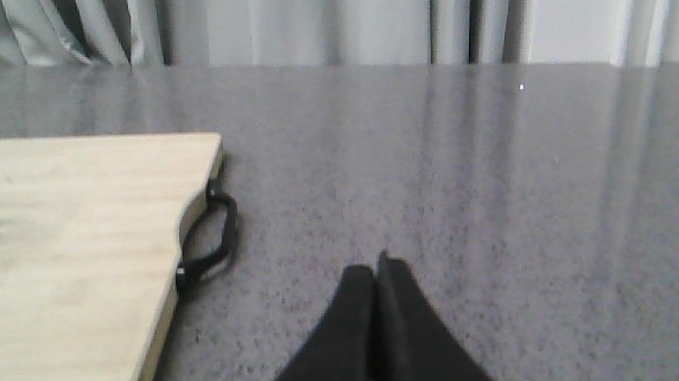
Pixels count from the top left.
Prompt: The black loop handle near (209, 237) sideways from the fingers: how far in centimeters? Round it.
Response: left by 10 cm

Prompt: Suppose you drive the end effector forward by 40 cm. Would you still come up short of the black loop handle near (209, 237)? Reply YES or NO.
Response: NO

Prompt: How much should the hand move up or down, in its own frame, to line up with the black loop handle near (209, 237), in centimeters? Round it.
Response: down by 10 cm

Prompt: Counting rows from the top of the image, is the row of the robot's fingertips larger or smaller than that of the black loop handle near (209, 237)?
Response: larger

